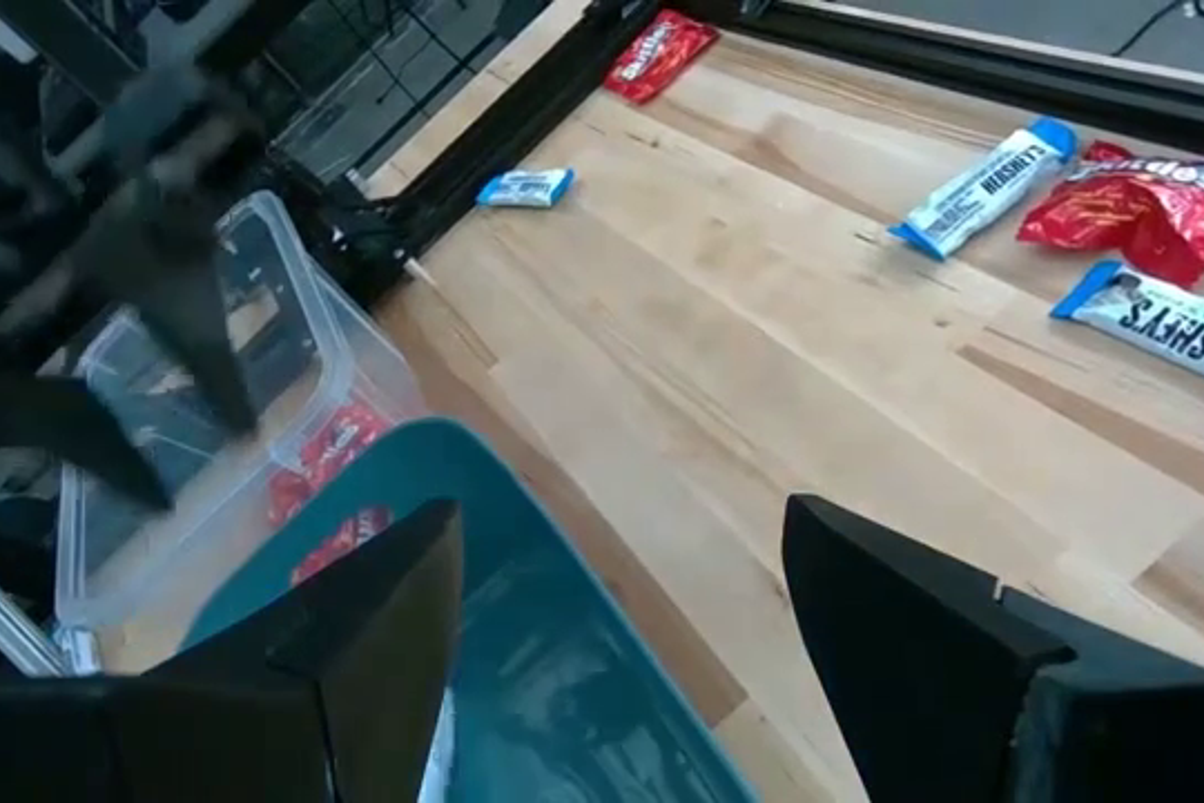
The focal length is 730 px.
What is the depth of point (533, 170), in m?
0.604
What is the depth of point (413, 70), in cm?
298.1
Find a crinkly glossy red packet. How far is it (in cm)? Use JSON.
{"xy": [1167, 210], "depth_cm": 30.4}
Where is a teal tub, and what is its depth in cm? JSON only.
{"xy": [578, 723], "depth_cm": 34.0}
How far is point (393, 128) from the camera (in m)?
2.799
